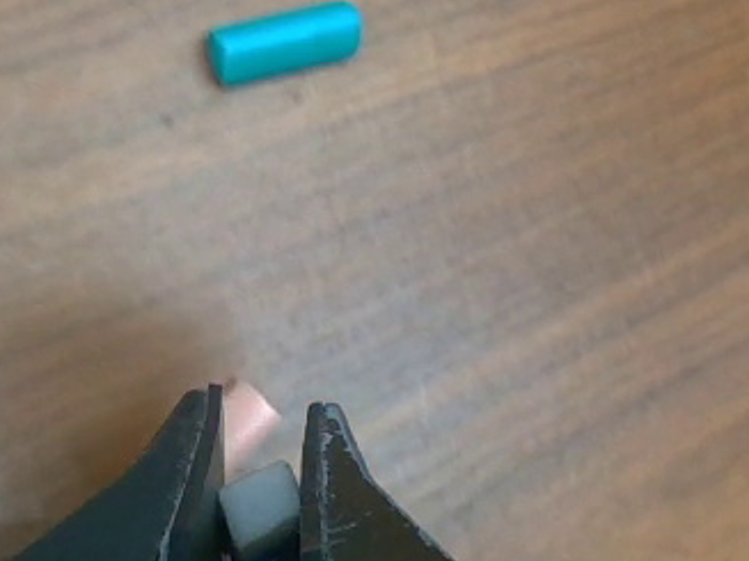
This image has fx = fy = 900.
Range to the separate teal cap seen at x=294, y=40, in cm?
18.2 centimetres
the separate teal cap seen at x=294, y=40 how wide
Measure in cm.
1.1 centimetres
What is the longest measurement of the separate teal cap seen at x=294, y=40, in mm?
31 millimetres
